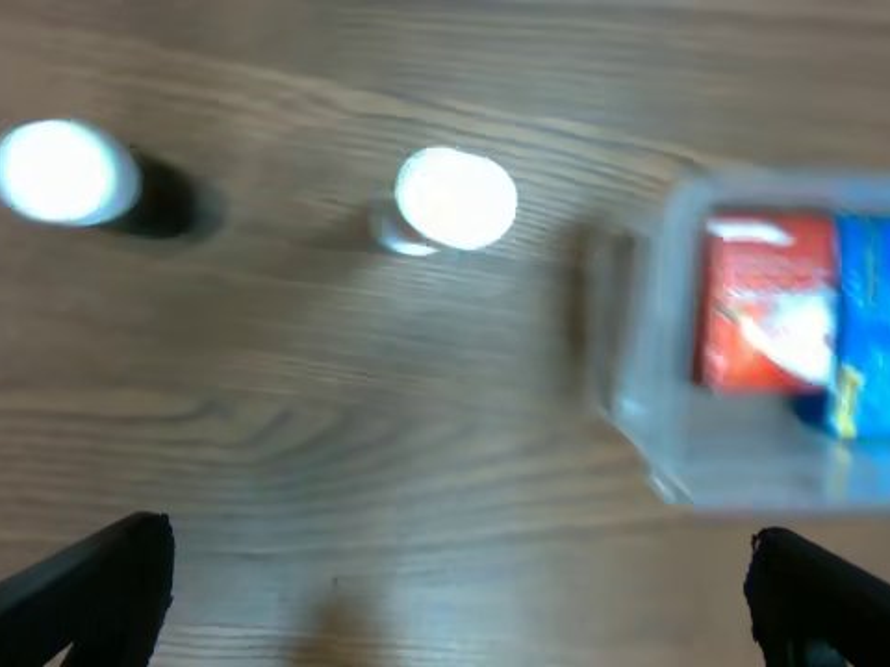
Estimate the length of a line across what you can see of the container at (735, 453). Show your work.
True size ≈ 20.0 cm
Opposite edges: (819, 175), (819, 510)
Apparent size = 510 - 175 = 335 px
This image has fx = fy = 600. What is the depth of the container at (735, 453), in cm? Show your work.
Distance = focal length * true size / apparent size = 600 * 20.0 / 335 = 35.8 cm
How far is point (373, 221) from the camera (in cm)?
29.8
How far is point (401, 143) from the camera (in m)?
0.295
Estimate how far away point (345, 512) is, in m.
0.316
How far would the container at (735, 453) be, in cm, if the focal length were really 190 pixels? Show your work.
Distance = focal length * true size / apparent size = 190 * 20.0 / 335 = 11.3 cm
